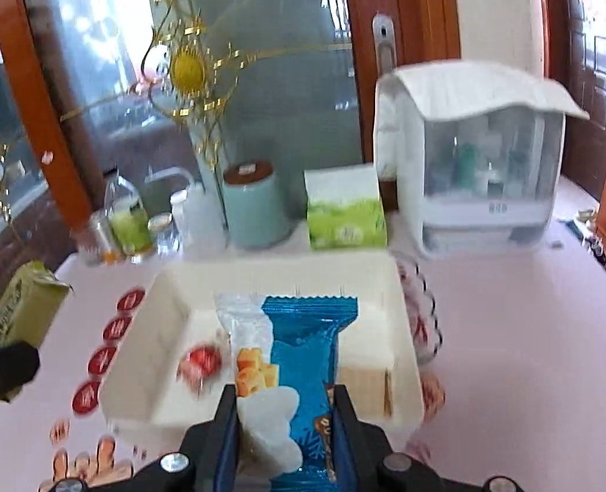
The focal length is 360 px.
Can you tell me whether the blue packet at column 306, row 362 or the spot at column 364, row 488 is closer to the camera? The spot at column 364, row 488.
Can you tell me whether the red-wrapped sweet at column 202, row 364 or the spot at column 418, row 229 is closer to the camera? The red-wrapped sweet at column 202, row 364.
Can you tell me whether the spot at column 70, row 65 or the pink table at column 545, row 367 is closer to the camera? The pink table at column 545, row 367.
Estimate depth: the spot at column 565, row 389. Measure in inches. 12.4 in.
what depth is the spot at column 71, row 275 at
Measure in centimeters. 66.4 cm.
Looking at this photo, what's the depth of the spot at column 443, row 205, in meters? 0.476 m.
